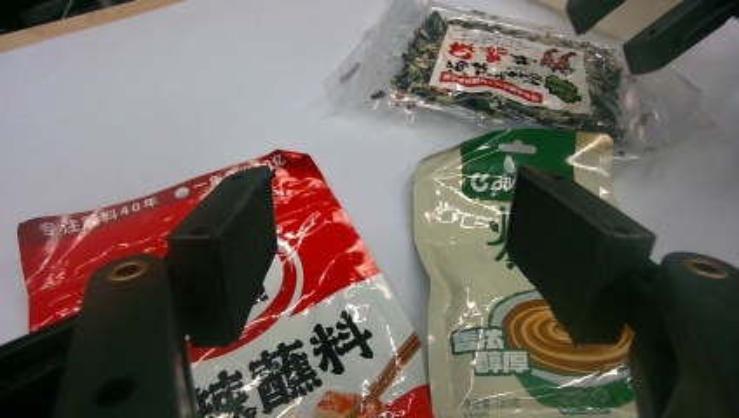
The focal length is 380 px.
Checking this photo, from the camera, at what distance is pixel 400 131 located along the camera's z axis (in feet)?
0.90

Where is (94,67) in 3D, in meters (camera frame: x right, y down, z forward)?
(-0.224, -0.116, 0.306)

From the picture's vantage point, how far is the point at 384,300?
0.19 meters

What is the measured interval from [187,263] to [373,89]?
0.24 metres

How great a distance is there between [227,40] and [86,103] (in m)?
0.12

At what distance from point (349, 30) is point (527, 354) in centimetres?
31.6

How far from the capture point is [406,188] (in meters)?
0.24

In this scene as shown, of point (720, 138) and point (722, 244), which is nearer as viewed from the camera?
point (722, 244)

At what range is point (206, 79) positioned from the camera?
302mm

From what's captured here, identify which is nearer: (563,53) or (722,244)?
(722,244)

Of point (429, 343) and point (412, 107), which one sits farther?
point (412, 107)

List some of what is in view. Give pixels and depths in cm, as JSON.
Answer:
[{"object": "cream packet", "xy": [487, 288], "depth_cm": 18.8}, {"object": "red packet", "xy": [323, 253], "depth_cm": 20.3}]

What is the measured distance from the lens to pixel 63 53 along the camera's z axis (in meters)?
0.32

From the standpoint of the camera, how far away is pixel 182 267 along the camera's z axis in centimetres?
7.4

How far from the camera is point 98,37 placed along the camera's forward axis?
0.33 metres

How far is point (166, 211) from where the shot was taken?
8.17 inches

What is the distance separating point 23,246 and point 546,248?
0.744ft

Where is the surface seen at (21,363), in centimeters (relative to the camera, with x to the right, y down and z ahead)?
(-5.7, 2.5, 6.2)
